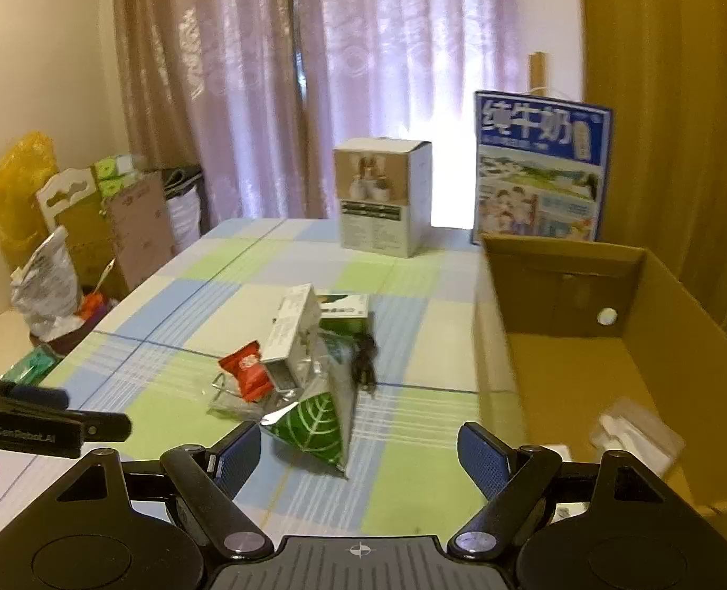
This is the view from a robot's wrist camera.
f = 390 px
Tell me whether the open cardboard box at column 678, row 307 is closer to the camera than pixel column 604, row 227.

Yes

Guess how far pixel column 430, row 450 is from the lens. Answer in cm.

32.3 cm

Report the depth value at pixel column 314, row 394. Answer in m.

0.331 m

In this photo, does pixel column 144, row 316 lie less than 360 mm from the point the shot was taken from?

No

